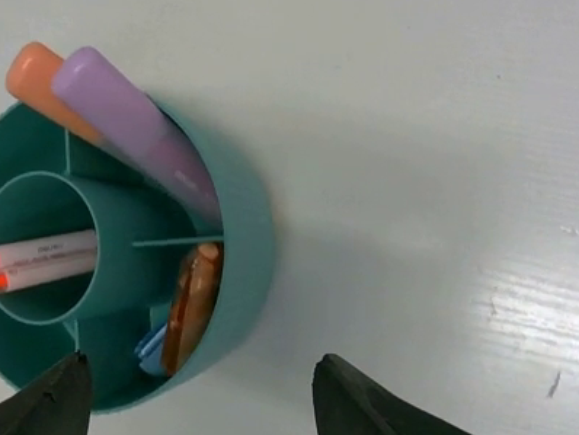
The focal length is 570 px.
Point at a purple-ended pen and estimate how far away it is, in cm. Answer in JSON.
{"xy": [88, 82], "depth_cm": 20.6}
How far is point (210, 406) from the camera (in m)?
0.34
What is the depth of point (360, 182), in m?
0.30
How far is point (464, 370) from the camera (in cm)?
28.2
